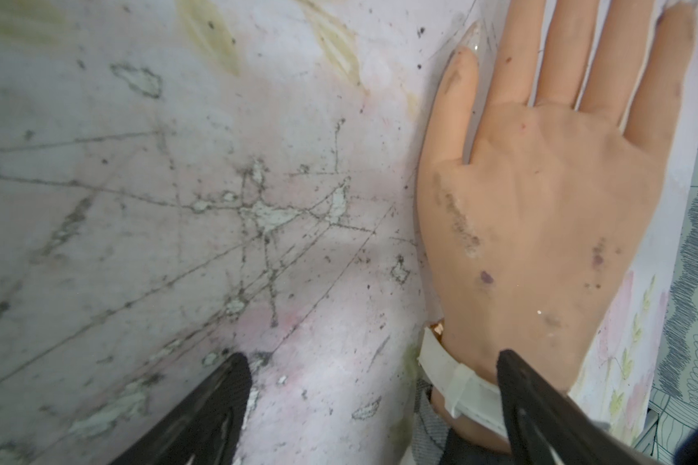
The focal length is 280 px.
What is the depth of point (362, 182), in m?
0.115
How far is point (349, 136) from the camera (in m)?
0.109
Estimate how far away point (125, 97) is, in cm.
7.3
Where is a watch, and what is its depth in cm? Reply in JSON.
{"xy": [451, 379], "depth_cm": 11.7}
